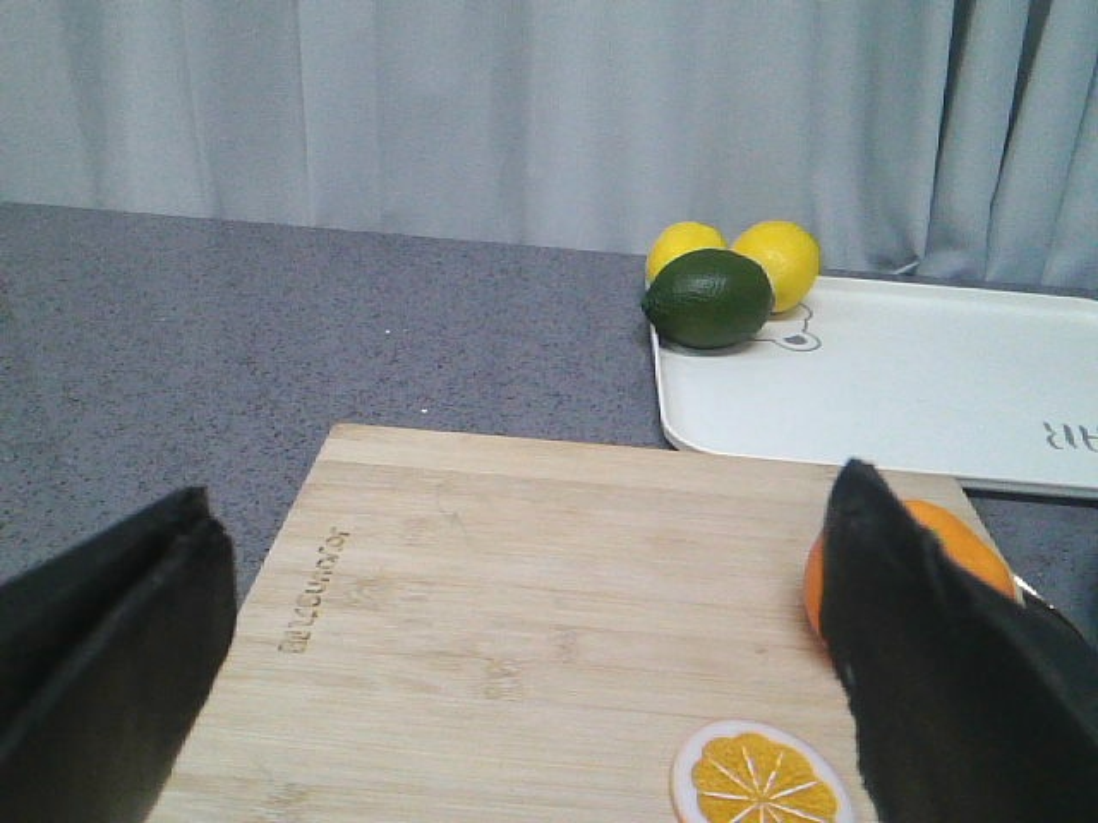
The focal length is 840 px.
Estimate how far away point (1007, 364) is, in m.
0.59
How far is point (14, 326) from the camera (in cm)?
55.5
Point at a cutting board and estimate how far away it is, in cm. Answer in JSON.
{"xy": [489, 630], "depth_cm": 33.3}
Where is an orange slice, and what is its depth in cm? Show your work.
Position in the image: (742, 770)
Edges: (673, 771), (834, 771)
Span in the image = 834 - 673 = 161 px
Physical span ≈ 5.5 cm
Depth = focal length · physical span / span in the image = 840 · 5.5 / 161 = 28.7 cm
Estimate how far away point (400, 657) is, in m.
0.32
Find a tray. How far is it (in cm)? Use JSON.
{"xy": [966, 384], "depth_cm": 56.5}
